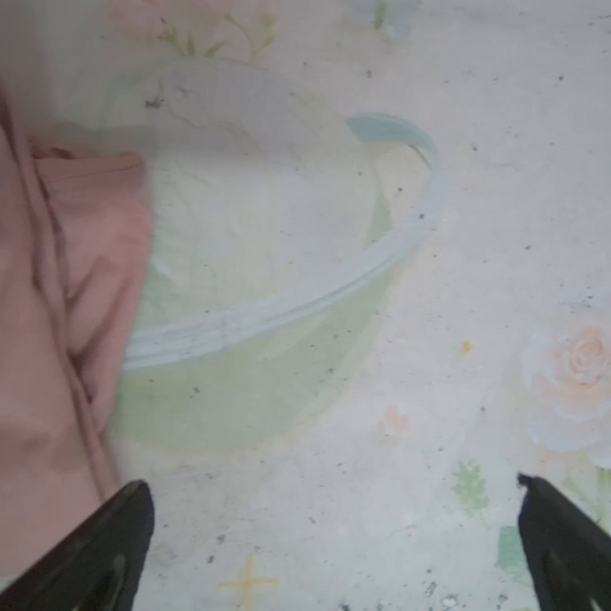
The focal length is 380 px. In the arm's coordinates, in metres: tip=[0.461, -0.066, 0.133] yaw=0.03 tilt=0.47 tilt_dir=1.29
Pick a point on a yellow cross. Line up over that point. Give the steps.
Yellow cross: at (245, 583)
Where the gripper would land: (303, 380)
Error right in the image ≈ -0.033 m
Error up in the image ≈ -0.106 m
Image right, in the arm's axes = (cos(yaw), sin(yaw)) = (cos(0.03), sin(0.03)) = (1.000, 0.030)
Image up, in the arm's axes = (-sin(yaw), cos(yaw)) = (-0.030, 1.000)
Move = error right * image right + error up * image up = -0.033 * (1.000, 0.030) + (-0.106) * (-0.030, 1.000) = (-0.030, -0.107) m
Goal = tip + move = (0.461, -0.066) + (-0.030, -0.107) = (0.431, -0.173) m
Length of the move = sqrt((-0.030)^2 + (-0.107)^2) = 0.111 m
Lined up to begin with (within 0.02 m)? 0.111 >= 0.02, so no
